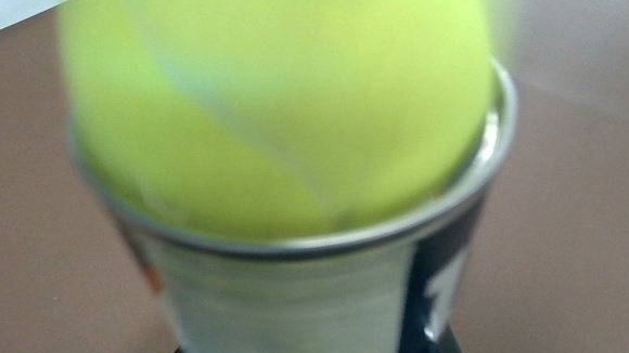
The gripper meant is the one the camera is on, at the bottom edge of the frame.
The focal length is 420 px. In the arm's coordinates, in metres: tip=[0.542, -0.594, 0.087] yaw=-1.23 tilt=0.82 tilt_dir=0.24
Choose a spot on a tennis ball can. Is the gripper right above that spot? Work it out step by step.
Tennis ball can: at (316, 326)
Where the gripper would land: (324, 348)
Gap right in the image ≈ -0.004 m
Gap up in the image ≈ -0.021 m (as if seen from straight overhead; perspective puts the point's pixel above the landing spot)
Image right, in the arm's axes = (cos(yaw), sin(yaw)) = (cos(-1.23), sin(-1.23)) = (0.334, -0.942)
Image up, in the arm's axes = (-sin(yaw), cos(yaw)) = (0.942, 0.334)
Move = gap right * image right + gap up * image up = -0.004 * (0.334, -0.942) + (-0.021) * (0.942, 0.334) = (-0.021, -0.003) m
Target = tip + move = (0.542, -0.594) + (-0.021, -0.003) = (0.521, -0.597) m
Length of the move = sqrt((-0.021)^2 + (-0.003)^2) = 0.021 m
Lined up (within 0.02 m)? 0.021 >= 0.02, so no
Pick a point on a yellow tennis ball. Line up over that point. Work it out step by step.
Yellow tennis ball: at (282, 77)
Where the gripper would land: (324, 348)
Gap right in the image ≈ -0.019 m
Gap up in the image ≈ 0.054 m
Image right, in the arm's axes = (cos(yaw), sin(yaw)) = (cos(-1.23), sin(-1.23)) = (0.334, -0.942)
Image up, in the arm's axes = (-sin(yaw), cos(yaw)) = (0.942, 0.334)
Move = gap right * image right + gap up * image up = -0.019 * (0.334, -0.942) + 0.054 * (0.942, 0.334) = (0.045, 0.036) m
Target = tip + move = (0.542, -0.594) + (0.045, 0.036) = (0.587, -0.558) m
Length of the move = sqrt(0.045^2 + 0.036^2) = 0.058 m
Already lined up (within 0.02 m)? 0.058 >= 0.02, so no
